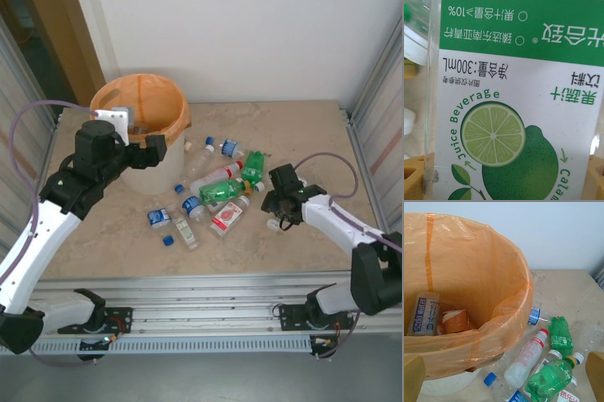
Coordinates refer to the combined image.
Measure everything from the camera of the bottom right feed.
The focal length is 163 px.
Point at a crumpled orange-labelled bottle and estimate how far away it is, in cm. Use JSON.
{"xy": [456, 320], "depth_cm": 37.2}
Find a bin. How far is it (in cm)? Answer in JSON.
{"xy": [512, 298], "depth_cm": 21.3}
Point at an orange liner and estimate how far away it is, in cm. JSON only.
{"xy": [454, 255], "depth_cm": 34.9}
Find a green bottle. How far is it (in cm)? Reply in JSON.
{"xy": [550, 381], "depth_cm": 35.4}
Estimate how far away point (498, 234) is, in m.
0.288
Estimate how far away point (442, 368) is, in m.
0.162
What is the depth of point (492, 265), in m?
0.331
